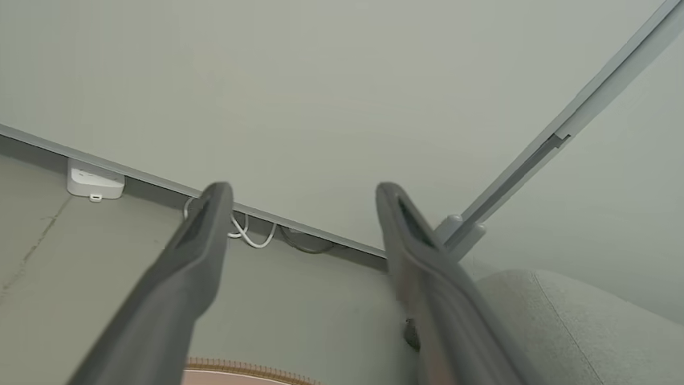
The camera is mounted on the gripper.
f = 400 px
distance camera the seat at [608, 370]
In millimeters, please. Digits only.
512
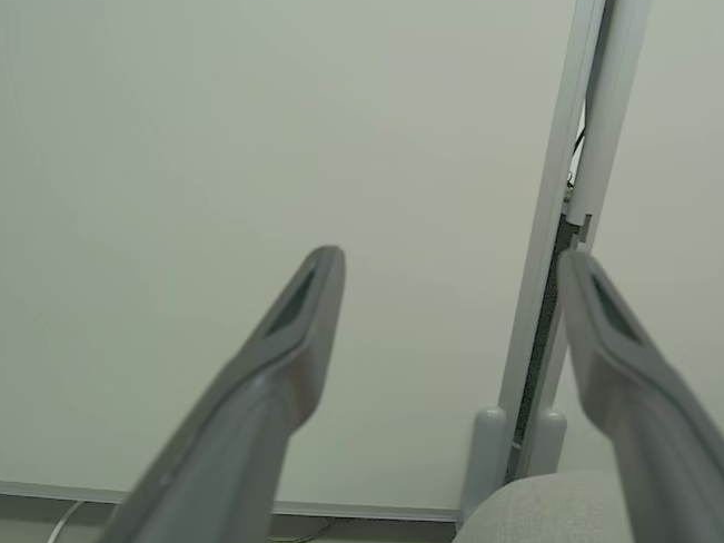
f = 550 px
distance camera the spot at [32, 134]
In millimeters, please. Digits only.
595
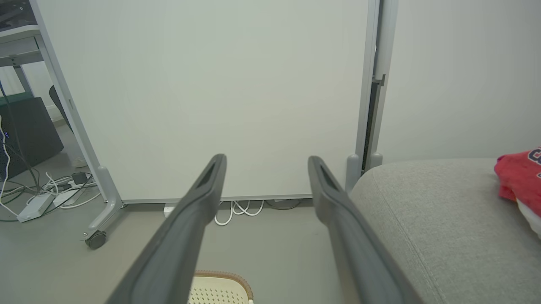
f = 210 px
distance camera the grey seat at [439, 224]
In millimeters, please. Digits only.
272
